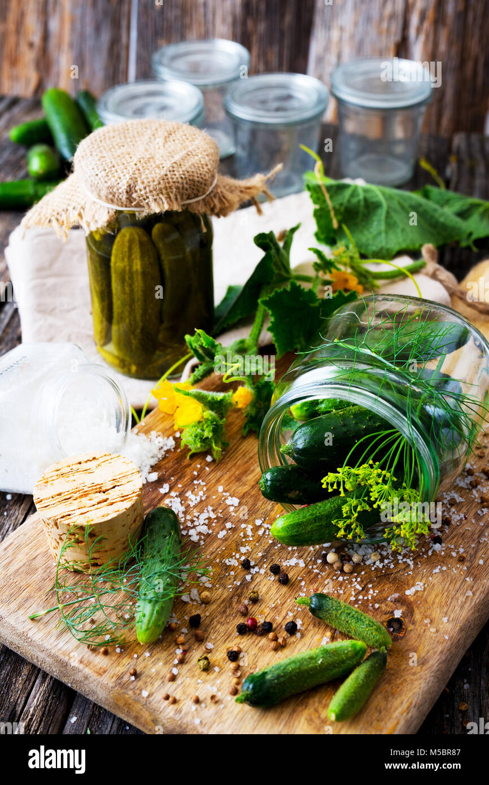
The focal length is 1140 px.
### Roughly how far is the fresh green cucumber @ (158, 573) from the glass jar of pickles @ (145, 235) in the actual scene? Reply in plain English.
The distance of the fresh green cucumber @ (158, 573) from the glass jar of pickles @ (145, 235) is about 22.1 centimeters.

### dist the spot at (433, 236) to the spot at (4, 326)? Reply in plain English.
Straight-line distance, the spot at (433, 236) to the spot at (4, 326): 35.1 centimeters.

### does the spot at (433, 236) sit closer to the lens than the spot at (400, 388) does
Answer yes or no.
No.

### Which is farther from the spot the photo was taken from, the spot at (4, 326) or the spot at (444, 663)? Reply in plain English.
Seen from the camera, of the spot at (4, 326) and the spot at (444, 663) the further one is the spot at (4, 326).

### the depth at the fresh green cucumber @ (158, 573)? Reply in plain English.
Seen from the camera, the fresh green cucumber @ (158, 573) lies at a depth of 65.3 centimeters.

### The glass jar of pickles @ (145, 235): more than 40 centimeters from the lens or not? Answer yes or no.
Yes.

